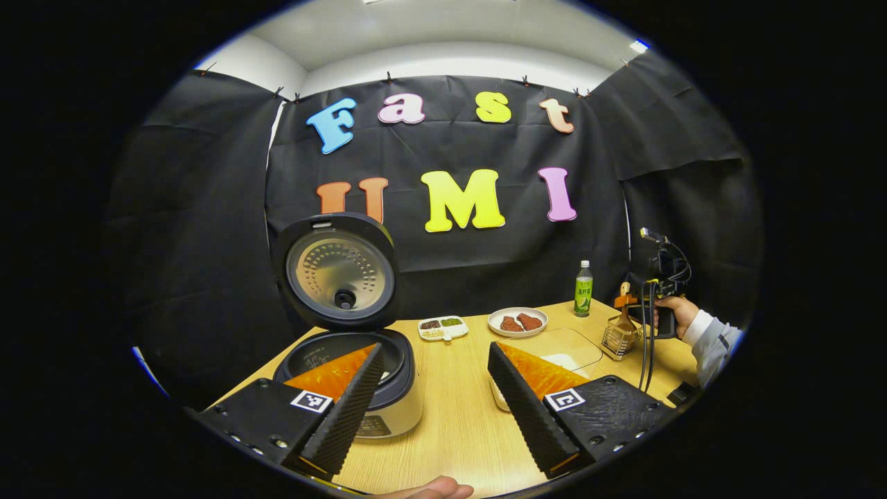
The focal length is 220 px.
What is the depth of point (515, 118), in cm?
88.5
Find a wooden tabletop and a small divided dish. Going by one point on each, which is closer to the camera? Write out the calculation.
Wooden tabletop: pixel (457, 416), depth ≈ 28.5 cm
Small divided dish: pixel (443, 327), depth ≈ 68.7 cm
Comparison: 28.5 < 68.7
Closer to the camera: wooden tabletop
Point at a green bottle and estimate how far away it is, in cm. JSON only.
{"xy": [584, 289], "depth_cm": 61.9}
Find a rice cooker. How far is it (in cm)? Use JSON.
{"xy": [400, 404], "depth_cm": 20.8}
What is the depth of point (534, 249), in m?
0.922
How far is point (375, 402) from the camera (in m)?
0.195
